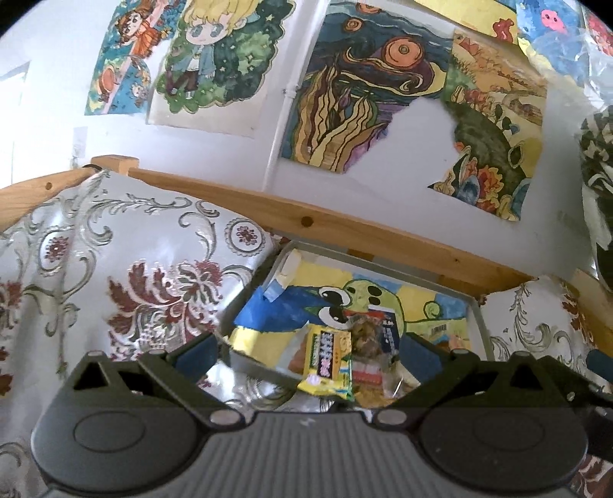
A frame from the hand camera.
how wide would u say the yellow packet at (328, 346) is 5.0 cm
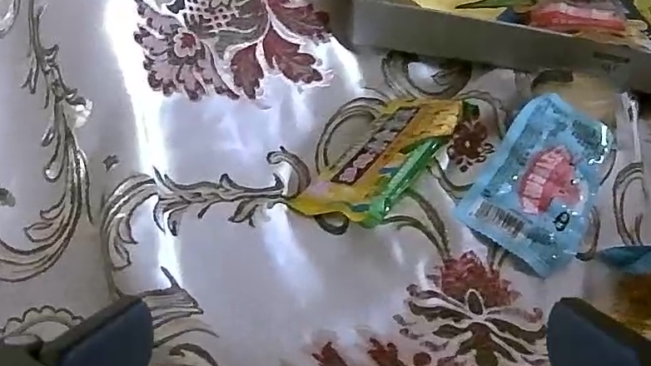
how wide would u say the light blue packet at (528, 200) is 6.0 cm
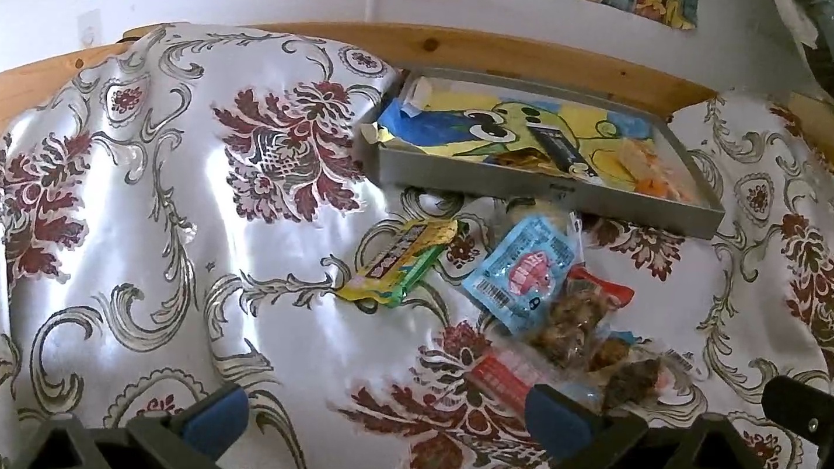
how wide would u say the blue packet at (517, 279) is 5.8 cm
